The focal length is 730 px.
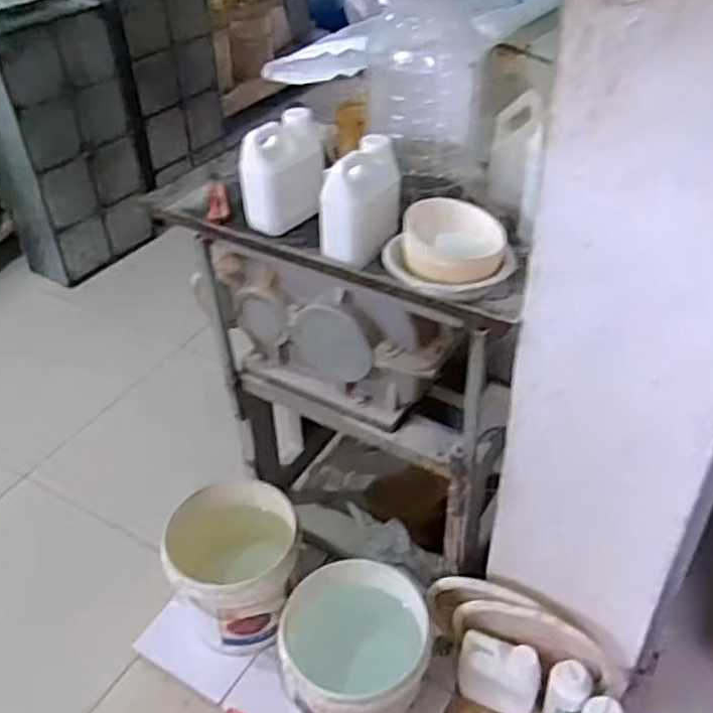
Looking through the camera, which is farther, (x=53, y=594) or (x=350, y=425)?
(x=53, y=594)

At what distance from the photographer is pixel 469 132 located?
1.22 metres

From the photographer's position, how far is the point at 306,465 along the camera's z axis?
5.876 feet

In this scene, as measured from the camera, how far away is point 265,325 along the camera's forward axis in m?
1.32

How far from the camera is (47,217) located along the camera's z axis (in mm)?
2421

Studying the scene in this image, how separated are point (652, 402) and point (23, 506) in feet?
4.91

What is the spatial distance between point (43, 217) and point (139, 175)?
385 millimetres

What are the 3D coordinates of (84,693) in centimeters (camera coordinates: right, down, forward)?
(-61.7, 76.3, 171.3)

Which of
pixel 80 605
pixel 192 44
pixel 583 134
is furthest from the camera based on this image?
pixel 192 44

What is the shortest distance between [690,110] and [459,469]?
2.227 ft

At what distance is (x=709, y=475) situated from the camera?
3.246 ft

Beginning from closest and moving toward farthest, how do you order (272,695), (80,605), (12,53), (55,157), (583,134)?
(583,134) → (272,695) → (80,605) → (12,53) → (55,157)

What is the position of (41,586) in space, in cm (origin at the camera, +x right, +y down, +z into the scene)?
(-74.5, 54.4, 178.2)

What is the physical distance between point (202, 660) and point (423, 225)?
98.4 cm

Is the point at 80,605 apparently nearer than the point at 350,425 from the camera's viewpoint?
No

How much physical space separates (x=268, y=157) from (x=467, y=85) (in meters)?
0.35

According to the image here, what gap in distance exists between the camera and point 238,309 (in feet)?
4.38

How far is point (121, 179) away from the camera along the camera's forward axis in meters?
2.58

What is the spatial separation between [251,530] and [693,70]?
115.7 cm

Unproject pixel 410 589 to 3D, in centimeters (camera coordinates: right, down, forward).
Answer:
(9.9, 42.5, 135.0)

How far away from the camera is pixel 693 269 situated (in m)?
0.80

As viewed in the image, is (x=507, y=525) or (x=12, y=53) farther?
(x=12, y=53)

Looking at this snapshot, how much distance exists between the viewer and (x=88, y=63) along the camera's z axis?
7.569 ft
